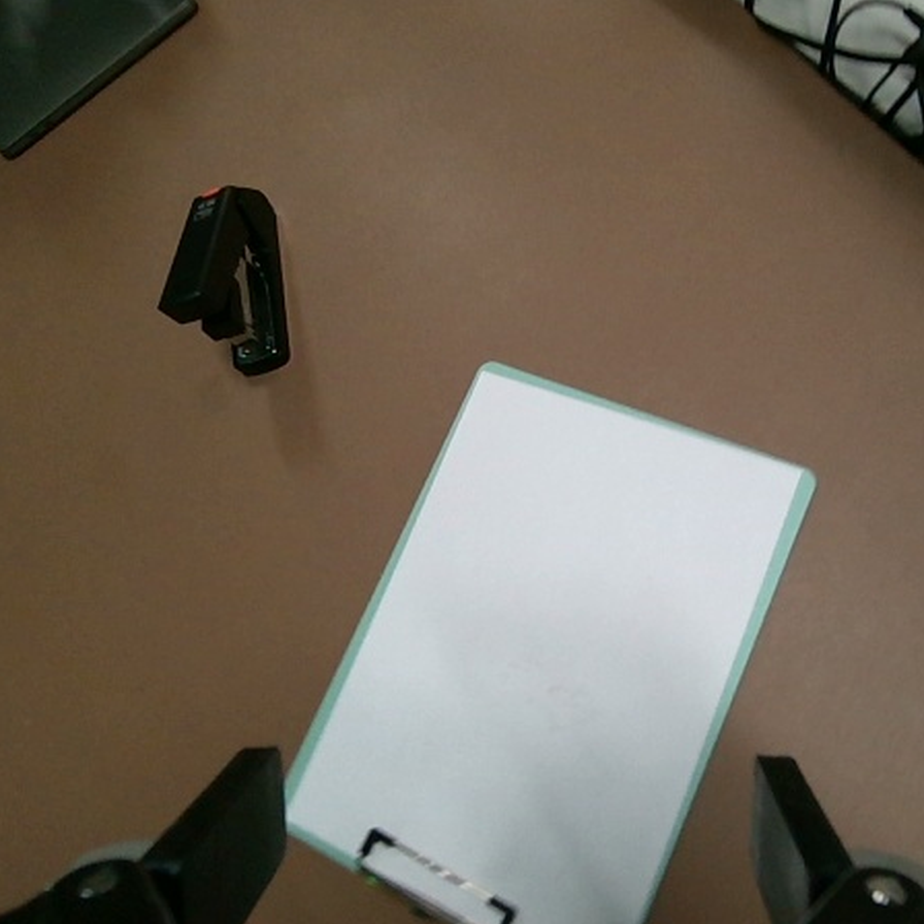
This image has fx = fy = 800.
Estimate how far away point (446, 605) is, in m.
0.48
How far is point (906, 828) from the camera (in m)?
0.40
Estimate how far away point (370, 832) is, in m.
0.45
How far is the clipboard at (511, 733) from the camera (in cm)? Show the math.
Physical span: about 30.5 cm
Edges: (439, 919), (638, 412)
Span in pixels = sqrt((638 - 439)^2 + (919 - 412)^2) = 545 px
Distance from the camera = focal length * physical span / span in pixels = 800 * 30.5 / 545 = 44.8 cm
